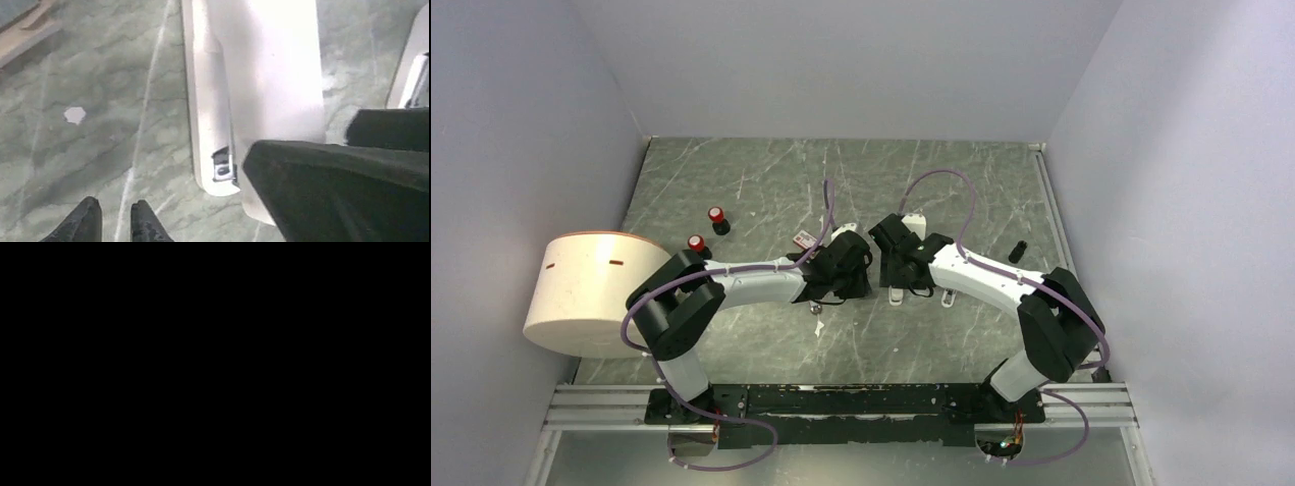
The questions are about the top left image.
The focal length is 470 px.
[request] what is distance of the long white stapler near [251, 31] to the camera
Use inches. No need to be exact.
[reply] about 6 in
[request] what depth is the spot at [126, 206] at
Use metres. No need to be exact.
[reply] about 0.18 m
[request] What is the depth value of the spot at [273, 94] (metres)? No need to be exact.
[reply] about 0.15 m
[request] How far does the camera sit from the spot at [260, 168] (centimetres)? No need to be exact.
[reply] about 14 cm
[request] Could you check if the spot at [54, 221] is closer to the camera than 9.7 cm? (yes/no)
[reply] no
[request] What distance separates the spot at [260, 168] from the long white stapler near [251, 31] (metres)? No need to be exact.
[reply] about 0.04 m
